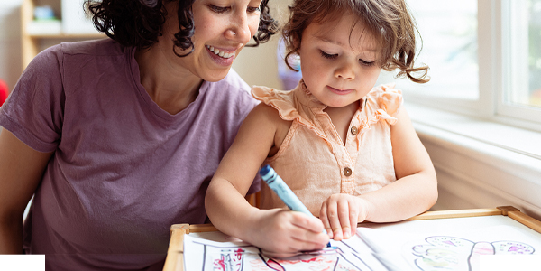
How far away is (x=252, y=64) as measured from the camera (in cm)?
222

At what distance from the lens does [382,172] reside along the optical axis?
855 millimetres

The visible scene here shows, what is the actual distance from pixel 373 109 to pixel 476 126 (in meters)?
0.39

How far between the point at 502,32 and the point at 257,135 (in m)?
0.74

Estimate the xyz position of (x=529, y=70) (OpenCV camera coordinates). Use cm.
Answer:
(67, -17, 114)

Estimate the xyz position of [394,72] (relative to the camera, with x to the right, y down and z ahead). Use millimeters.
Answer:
(465, -235, 1647)

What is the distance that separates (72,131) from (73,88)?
3.5 inches

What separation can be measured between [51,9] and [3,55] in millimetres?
349

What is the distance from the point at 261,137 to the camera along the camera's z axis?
2.70 feet

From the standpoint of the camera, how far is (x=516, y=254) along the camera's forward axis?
611mm

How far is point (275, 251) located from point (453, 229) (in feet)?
0.99

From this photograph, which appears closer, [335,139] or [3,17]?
[335,139]

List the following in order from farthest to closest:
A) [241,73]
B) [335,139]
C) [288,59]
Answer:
1. [241,73]
2. [288,59]
3. [335,139]

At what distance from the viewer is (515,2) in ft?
3.72

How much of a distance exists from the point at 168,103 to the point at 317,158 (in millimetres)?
357

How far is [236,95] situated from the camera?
103 centimetres

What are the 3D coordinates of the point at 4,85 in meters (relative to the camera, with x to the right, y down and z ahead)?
(-1.30, -0.25, 2.15)

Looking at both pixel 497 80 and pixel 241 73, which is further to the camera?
pixel 241 73

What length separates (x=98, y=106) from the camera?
2.95ft

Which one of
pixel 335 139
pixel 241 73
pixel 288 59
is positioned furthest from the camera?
pixel 241 73

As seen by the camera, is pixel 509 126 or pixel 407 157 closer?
pixel 407 157

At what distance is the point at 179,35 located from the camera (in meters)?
0.78

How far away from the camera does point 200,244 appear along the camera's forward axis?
0.62 m
